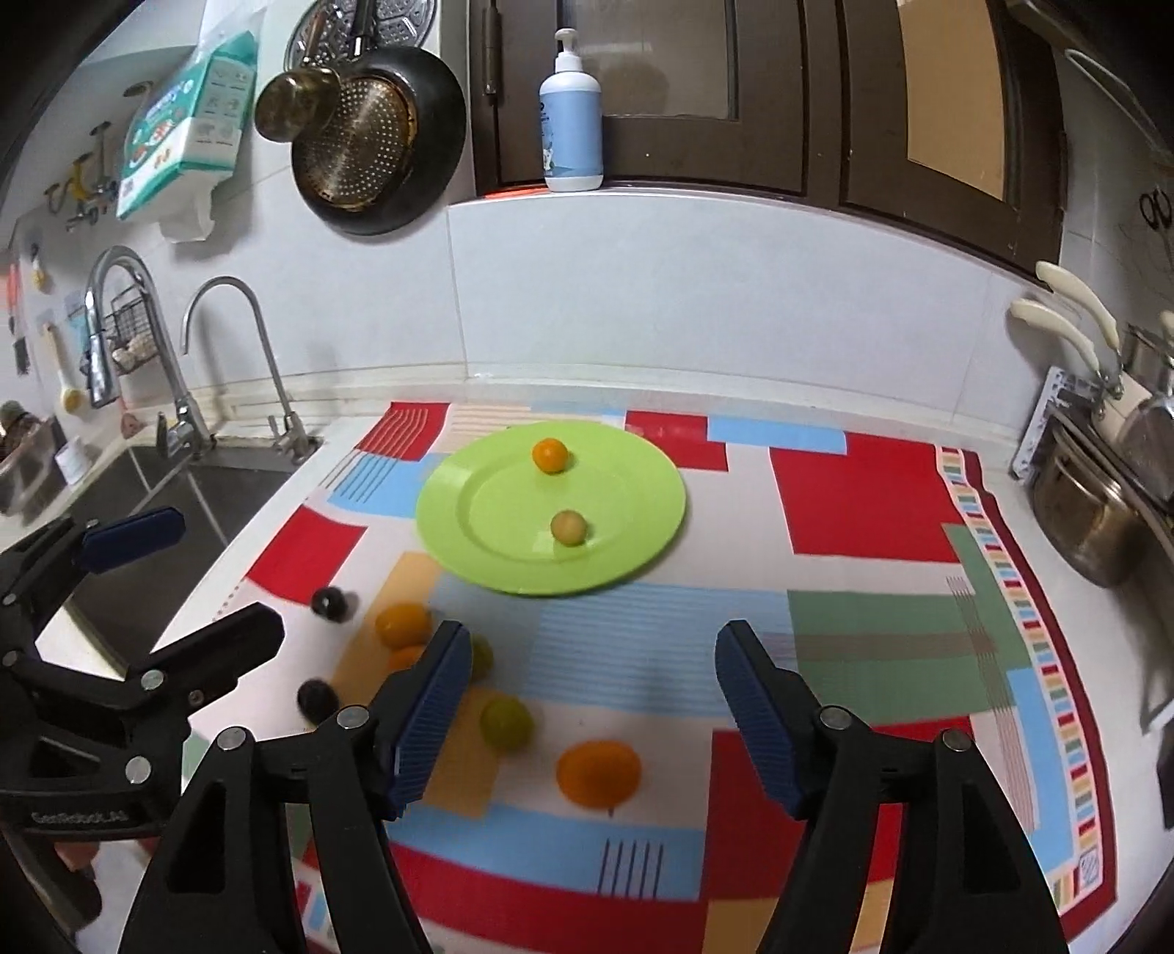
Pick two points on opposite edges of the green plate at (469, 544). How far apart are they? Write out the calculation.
Real span ≈ 21.4 cm
Edges: (415, 522), (686, 495)
Span in the image = √((686 - 415)² + (522 - 495)²) = 272 px
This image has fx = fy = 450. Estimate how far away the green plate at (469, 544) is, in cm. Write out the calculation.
Distance from the camera = focal length × real span / span in the image = 450 × 21.4 / 272 = 35.4 cm
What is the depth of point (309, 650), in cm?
25.8
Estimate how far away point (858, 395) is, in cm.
42.5
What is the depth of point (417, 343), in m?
0.48
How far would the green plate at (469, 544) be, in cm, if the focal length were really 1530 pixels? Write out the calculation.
Distance from the camera = focal length × real span / span in the image = 1530 × 21.4 / 272 = 120.4 cm
